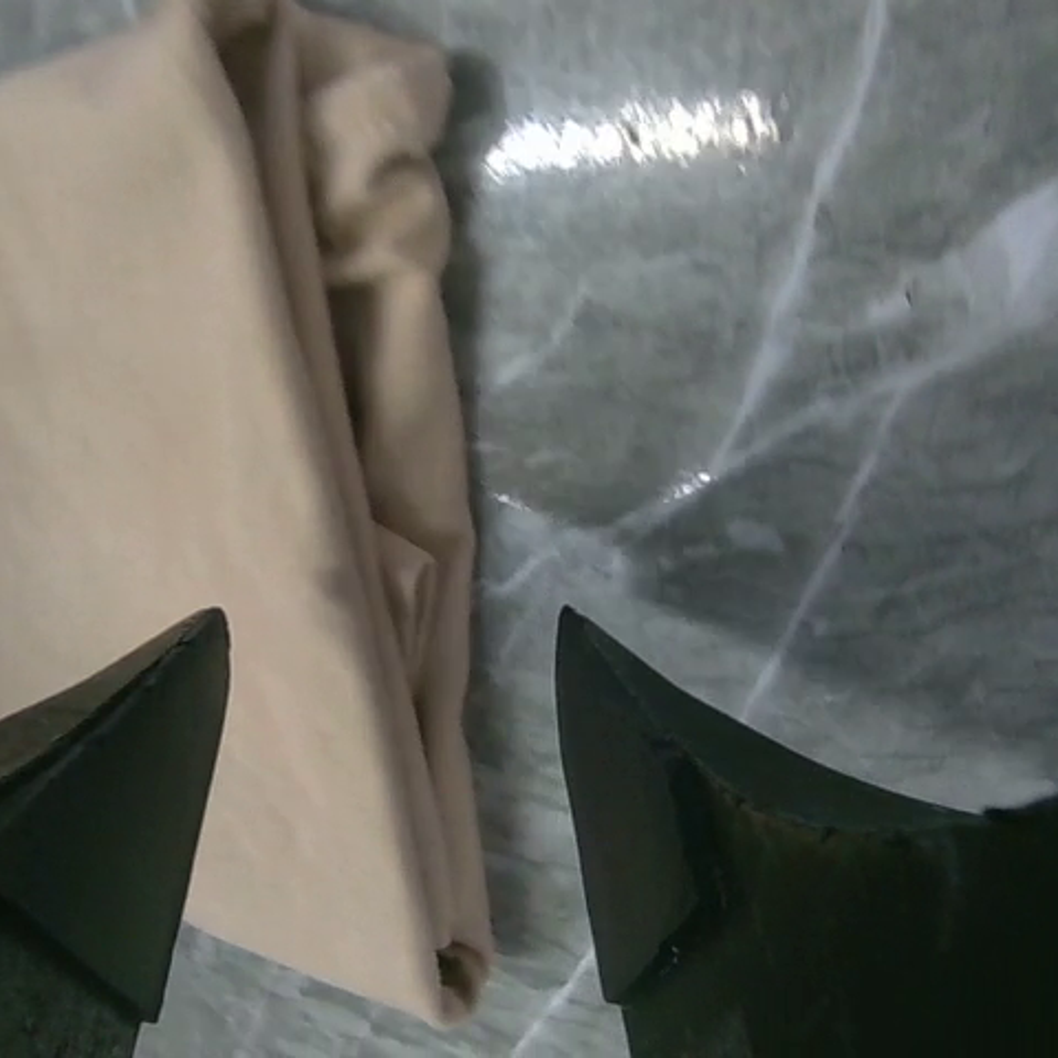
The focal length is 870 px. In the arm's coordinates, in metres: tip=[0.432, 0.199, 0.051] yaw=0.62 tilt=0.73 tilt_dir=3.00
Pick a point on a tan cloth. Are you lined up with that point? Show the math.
Tan cloth: pixel (84, 336)
Spot straight below the gripper: (472, 571)
Gap right in the image ≈ -0.080 m
Gap up in the image ≈ 0.043 m
Image right, in the arm's axes = (cos(yaw), sin(yaw)) = (cos(0.62), sin(0.62)) = (0.814, 0.581)
Image up, in the arm's axes = (-sin(yaw), cos(yaw)) = (-0.581, 0.814)
Move = gap right * image right + gap up * image up = -0.080 * (0.814, 0.581) + 0.043 * (-0.581, 0.814) = (-0.090, -0.011) m
New position = tip + move = (0.432, 0.199) + (-0.090, -0.011) = (0.342, 0.188) m
Length of the move = sqrt((-0.090)^2 + (-0.011)^2) = 0.091 m
Lined up (within 0.02 m)? 0.091 >= 0.02, so no
